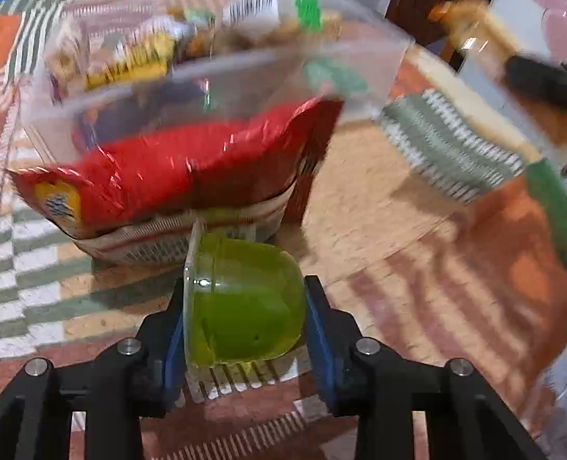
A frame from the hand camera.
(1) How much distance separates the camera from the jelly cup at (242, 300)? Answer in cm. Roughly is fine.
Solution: 9 centimeters
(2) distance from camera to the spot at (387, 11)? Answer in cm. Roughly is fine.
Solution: 186 centimeters
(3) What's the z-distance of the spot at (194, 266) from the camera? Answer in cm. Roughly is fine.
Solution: 9 centimeters
